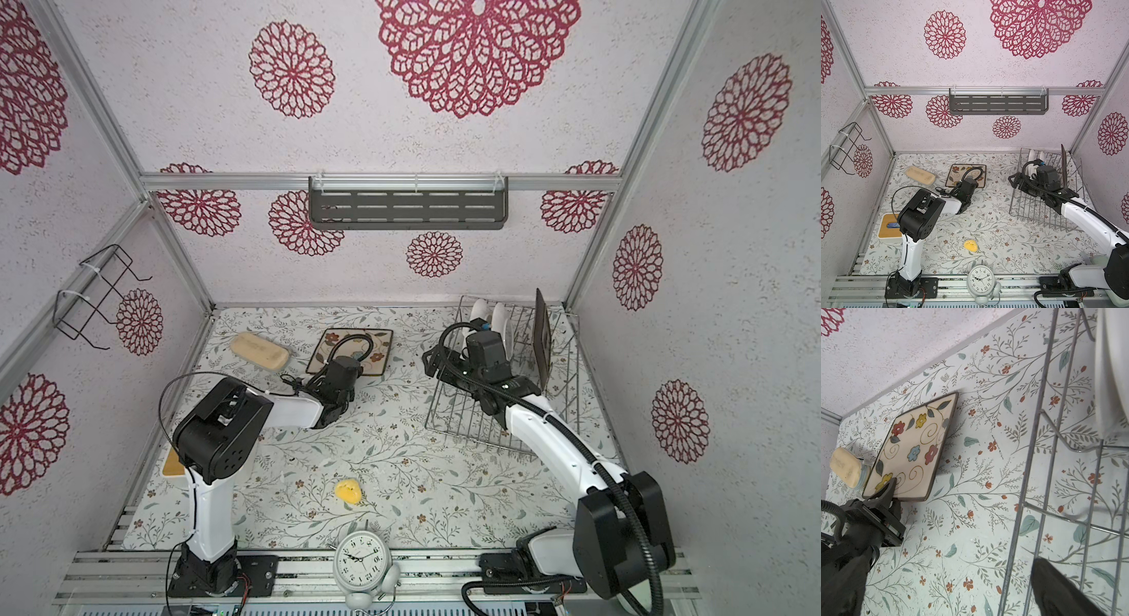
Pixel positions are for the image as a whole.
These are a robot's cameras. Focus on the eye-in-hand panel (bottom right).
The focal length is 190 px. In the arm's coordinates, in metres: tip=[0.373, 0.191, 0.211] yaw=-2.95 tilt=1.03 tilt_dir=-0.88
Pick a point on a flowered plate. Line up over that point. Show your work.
Flowered plate: pixel (915, 448)
Where the gripper would land: (1044, 553)
Error right in the image ≈ -0.204 m
Error up in the image ≈ 0.179 m
Image right, in the arm's axes = (cos(yaw), sin(yaw)) = (cos(-2.95), sin(-2.95)) = (-0.982, -0.190)
Image up, in the arm's axes = (-sin(yaw), cos(yaw)) = (0.190, -0.982)
Move = error right * image right + error up * image up = -0.204 * (-0.982, -0.190) + 0.179 * (0.190, -0.982) = (0.234, -0.137) m
Goal = tip + move = (0.373, 0.191) + (0.234, -0.137) = (0.607, 0.054) m
Length of the move = sqrt(0.234^2 + (-0.137)^2) = 0.271 m
Lined up to begin with (within 0.02 m)? 0.271 >= 0.02, so no
